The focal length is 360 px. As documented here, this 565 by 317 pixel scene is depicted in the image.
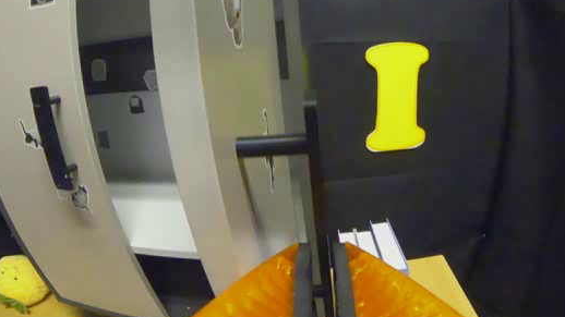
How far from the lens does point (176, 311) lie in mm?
559

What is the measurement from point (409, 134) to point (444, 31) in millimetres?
239

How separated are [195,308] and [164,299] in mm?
70

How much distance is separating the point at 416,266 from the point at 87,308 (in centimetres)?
67.6

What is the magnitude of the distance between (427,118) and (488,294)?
0.63 m

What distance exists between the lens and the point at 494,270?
0.76m

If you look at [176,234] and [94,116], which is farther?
[94,116]

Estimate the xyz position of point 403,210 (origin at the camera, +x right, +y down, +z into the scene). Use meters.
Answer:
(0.256, 0.138, 0.722)

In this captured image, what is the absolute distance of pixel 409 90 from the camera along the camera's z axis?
0.61 metres

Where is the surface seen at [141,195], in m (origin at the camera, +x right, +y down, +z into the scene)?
(-0.260, 0.087, 0.609)

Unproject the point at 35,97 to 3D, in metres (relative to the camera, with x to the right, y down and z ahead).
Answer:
(-0.274, -0.057, 0.309)

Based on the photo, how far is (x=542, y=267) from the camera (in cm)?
61.4

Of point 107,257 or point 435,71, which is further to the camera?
point 435,71

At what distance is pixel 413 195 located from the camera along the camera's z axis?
70.6 cm

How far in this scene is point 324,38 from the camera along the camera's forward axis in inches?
23.02

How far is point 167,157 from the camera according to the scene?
677mm

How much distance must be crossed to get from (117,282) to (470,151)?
714mm

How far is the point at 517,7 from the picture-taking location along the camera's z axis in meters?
0.54

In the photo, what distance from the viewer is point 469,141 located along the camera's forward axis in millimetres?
646

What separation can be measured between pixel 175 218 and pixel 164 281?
8.67 inches

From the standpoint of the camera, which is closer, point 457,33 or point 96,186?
point 96,186
